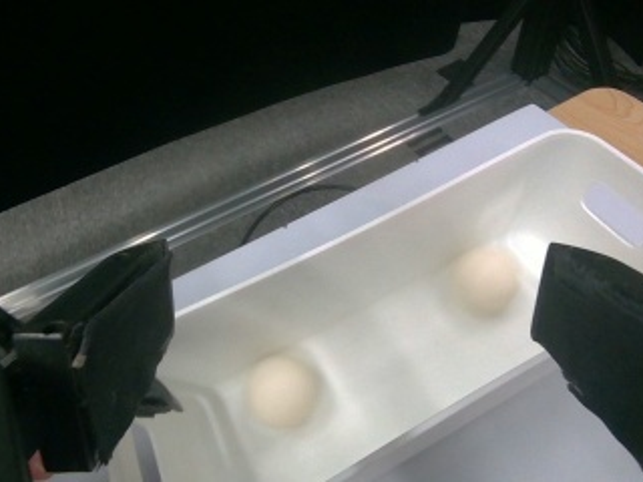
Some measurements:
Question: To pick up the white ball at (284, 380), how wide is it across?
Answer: About 4.4 centimetres

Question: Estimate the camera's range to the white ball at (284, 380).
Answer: About 27.2 centimetres

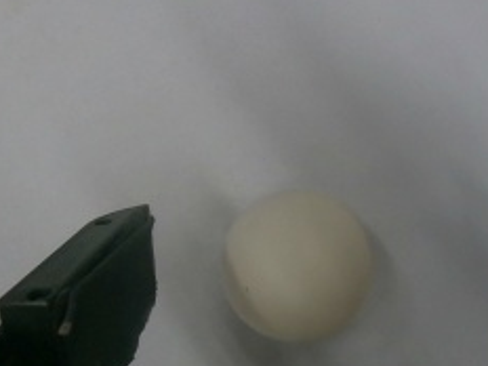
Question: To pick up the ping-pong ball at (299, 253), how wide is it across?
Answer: About 3.6 centimetres

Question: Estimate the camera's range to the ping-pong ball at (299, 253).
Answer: About 10.7 centimetres

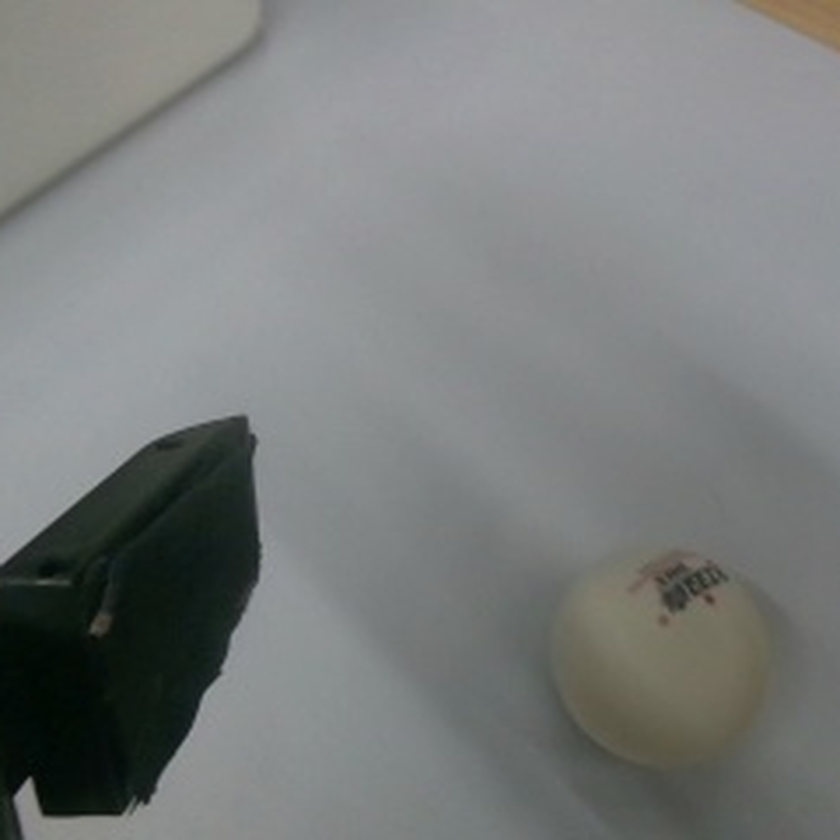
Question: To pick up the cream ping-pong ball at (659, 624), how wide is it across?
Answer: About 3.7 centimetres

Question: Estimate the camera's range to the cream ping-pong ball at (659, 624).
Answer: About 12.8 centimetres

